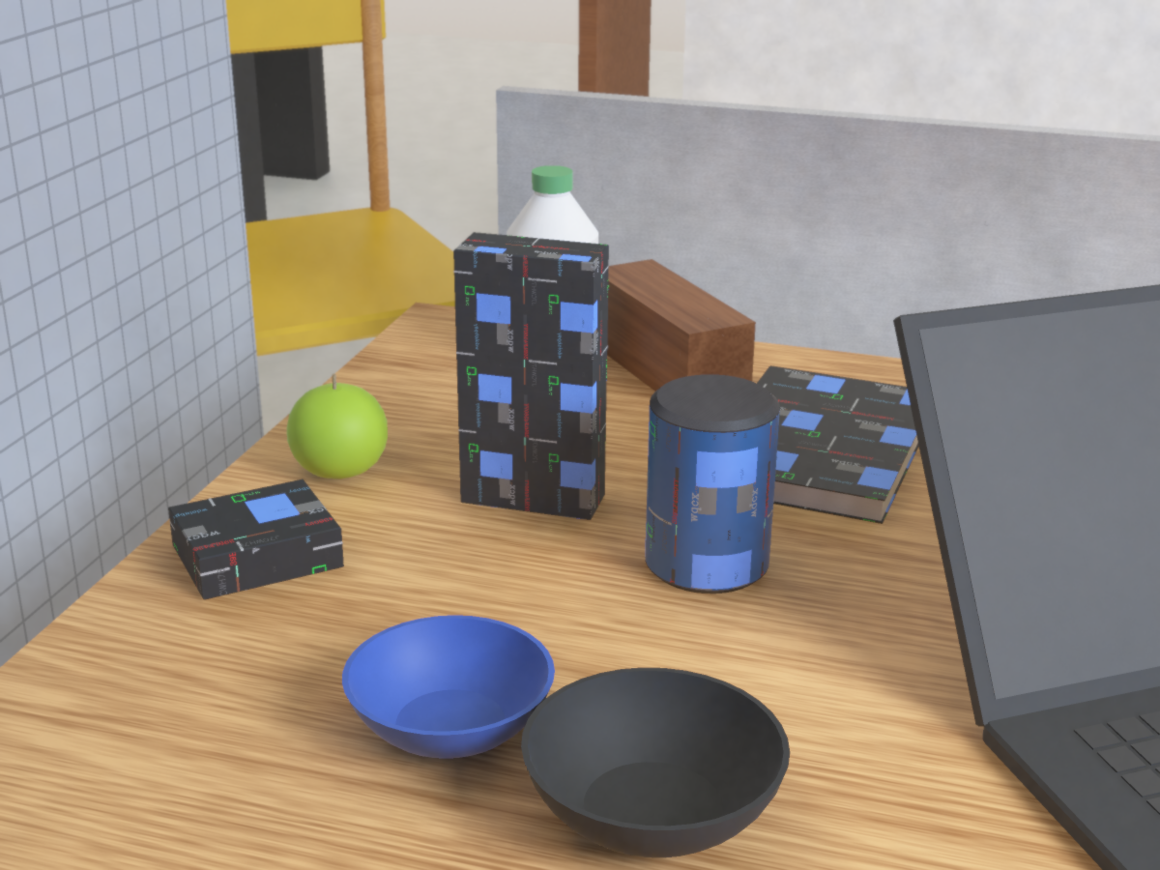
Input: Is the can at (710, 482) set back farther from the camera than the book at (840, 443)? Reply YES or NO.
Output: NO.
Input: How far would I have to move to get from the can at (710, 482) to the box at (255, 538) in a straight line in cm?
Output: About 26 cm.
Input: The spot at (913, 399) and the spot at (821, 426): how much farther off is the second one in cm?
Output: About 27 cm.
